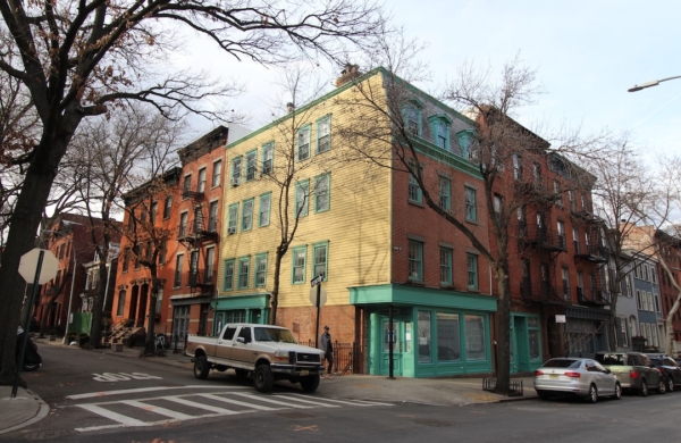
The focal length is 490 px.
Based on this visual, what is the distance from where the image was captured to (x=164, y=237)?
96.2 ft

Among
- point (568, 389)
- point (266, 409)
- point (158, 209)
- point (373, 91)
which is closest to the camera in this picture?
point (266, 409)

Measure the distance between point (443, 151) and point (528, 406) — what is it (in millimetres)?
12464

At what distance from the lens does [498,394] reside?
16078 millimetres

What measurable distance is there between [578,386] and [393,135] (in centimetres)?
1019

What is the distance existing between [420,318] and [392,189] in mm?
5557

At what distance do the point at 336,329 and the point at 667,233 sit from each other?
2712 centimetres

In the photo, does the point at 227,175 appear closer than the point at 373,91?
No

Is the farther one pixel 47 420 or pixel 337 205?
pixel 337 205

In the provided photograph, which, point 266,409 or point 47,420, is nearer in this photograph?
point 47,420

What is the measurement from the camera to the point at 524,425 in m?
10.1

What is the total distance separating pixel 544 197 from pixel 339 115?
1009cm

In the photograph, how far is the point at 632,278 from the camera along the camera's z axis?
4244cm

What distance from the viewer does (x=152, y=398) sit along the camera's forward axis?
38.2 ft

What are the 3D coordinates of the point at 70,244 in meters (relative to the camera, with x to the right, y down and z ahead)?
(-30.56, 2.64, 55.75)

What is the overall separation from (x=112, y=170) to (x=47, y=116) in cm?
1608

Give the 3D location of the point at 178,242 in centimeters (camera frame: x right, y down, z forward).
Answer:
(-1107, 144, 3366)

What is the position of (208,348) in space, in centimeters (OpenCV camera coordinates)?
(-442, 423, 1642)

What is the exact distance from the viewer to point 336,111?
2392 centimetres

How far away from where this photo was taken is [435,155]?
23141mm

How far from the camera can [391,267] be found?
19.7m

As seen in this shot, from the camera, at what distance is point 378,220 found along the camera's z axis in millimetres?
20875

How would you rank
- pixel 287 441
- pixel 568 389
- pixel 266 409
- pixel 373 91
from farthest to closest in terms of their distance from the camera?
pixel 373 91, pixel 568 389, pixel 266 409, pixel 287 441
